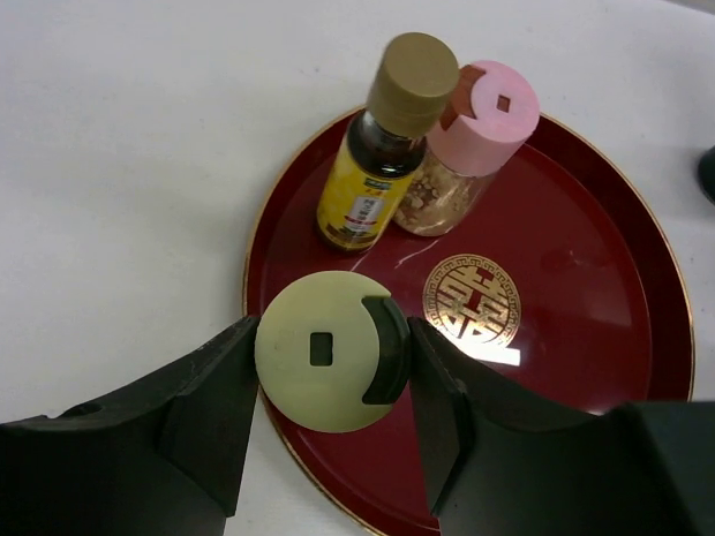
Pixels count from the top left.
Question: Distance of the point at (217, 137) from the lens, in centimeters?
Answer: 30.1

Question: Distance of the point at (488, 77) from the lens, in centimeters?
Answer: 22.0

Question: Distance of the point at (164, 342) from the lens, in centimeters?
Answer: 25.8

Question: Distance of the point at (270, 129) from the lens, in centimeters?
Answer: 31.1

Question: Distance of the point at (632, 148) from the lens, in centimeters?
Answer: 37.8

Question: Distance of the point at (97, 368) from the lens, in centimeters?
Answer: 24.7

